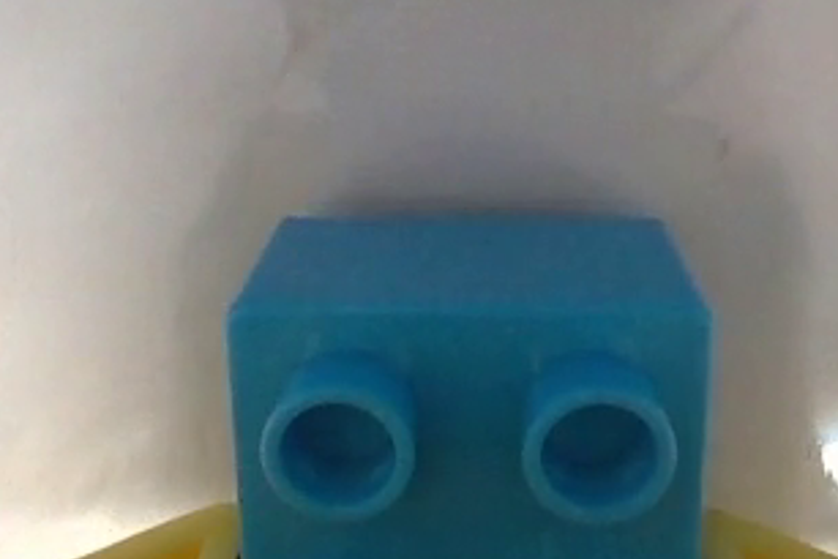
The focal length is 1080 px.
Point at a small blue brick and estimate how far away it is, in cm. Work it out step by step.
Position in the image: (470, 394)
Edges: (244, 526), (700, 526)
Apparent span = 700 - 244 = 456 px
True span ≈ 3.1 cm
Depth = focal length · true span / apparent span = 1080 · 3.1 / 456 = 7.3 cm
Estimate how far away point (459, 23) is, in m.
0.086
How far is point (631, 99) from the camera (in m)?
0.087
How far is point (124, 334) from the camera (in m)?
0.095
